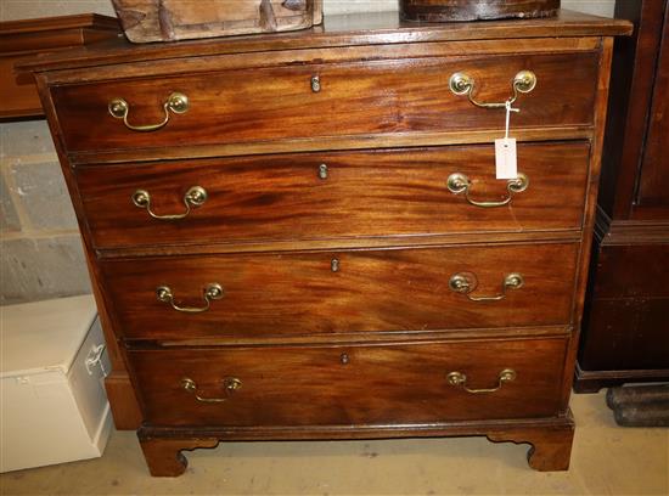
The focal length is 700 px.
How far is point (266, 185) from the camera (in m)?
1.247
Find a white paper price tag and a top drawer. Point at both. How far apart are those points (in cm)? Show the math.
White paper price tag: at (506, 150), depth ≈ 118.7 cm
Top drawer: at (324, 101), depth ≈ 117.7 cm
Difference in the image plane ≈ 31.8 cm
Depth difference = 118.7 - 117.7 = 1.0 cm
Straight-line distance = √(difference in the image plane² + depth difference²) = √(31.8² + 1.0²) = 31.8 cm
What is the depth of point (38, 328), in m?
1.687
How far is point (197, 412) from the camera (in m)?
1.508
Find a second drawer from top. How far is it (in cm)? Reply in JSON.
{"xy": [336, 197], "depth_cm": 124.9}
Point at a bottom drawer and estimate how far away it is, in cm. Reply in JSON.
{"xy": [353, 382], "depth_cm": 144.2}
